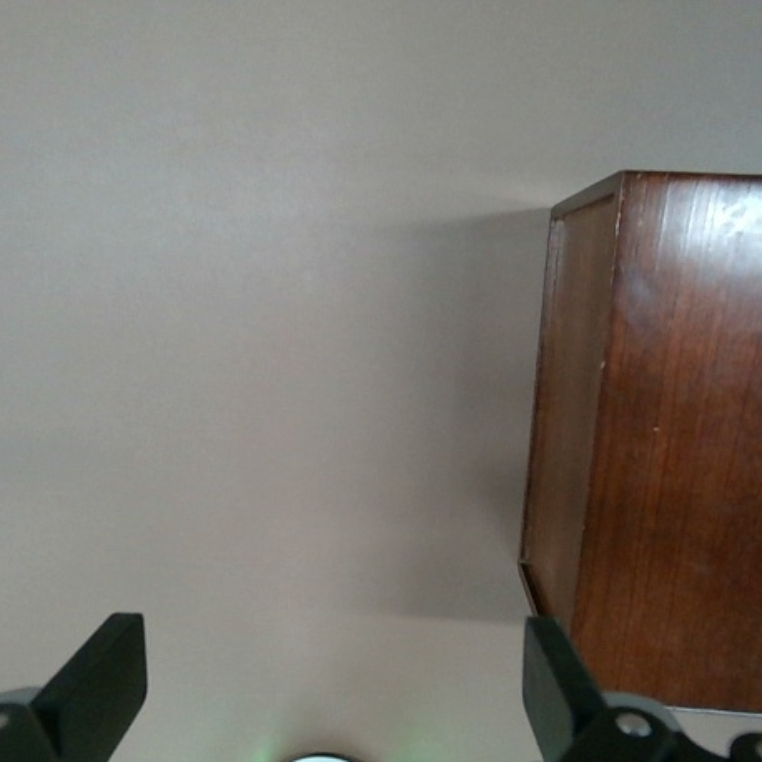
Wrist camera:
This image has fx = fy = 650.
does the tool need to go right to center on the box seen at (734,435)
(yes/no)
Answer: yes
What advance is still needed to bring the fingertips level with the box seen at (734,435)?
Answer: 229 millimetres
